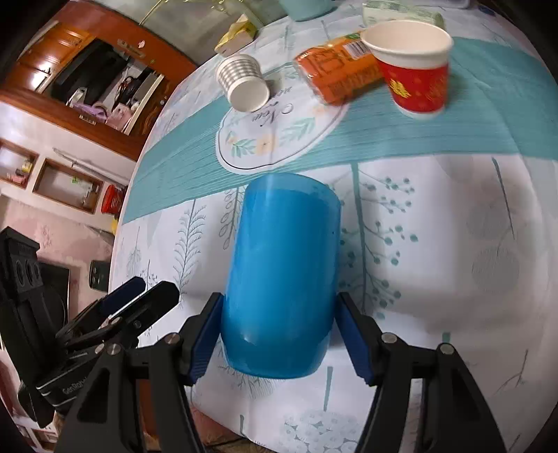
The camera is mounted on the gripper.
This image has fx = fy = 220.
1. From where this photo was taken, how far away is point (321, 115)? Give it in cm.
19.0 centimeters
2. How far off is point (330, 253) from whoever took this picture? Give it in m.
0.108 meters
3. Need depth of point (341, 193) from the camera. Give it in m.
0.161 meters
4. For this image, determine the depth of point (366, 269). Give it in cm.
13.8 centimeters
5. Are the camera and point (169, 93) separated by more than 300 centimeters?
no
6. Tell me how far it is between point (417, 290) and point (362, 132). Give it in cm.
13.6 centimeters
